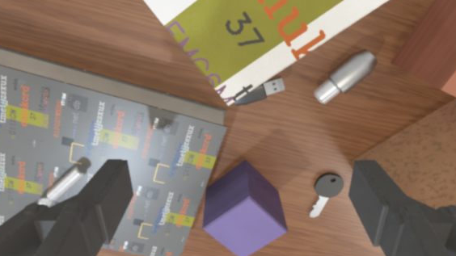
Relative to the gripper's current aim, how far over and up or down is the surface at (x=310, y=230)?
[A] 0.058 metres to the right, 0.099 metres up
[B] 0.058 metres to the right, 0.099 metres down
[C] 0.058 metres to the left, 0.099 metres up
[D] 0.058 metres to the left, 0.099 metres down
Answer:
[B]
With depth held fixed, what translation aligns the gripper with the drill bit?
[A] 0.105 metres to the right, 0.023 metres up
[B] 0.105 metres to the left, 0.023 metres up
[C] 0.105 metres to the right, 0.023 metres down
[D] 0.105 metres to the left, 0.023 metres down
Answer:
[D]
Tell me the sideways distance I'd have to cover to line up with the box at (x=444, y=160).
[A] 0.116 metres to the left
[B] 0.116 metres to the right
Answer:
[B]
Teleop check: in the wrist view, should I jog up or down to line up with the plug at (x=346, y=75), and how far?
[A] 0.039 metres down
[B] 0.039 metres up
Answer:
[B]
Tell me how much farther the gripper must advance to line up with the plug at (x=262, y=91).
[A] 0.043 metres
[B] 0.061 metres
[C] 0.030 metres
[D] 0.022 metres
Answer:
[A]
Gripper vs the block at (x=243, y=211) in the camera picture: move up or move down to point straight at it?
[A] up
[B] down
Answer:
[B]
Euclidean distance, fingertips → the key?
[A] 0.103 metres
[B] 0.053 metres
Answer:
[A]
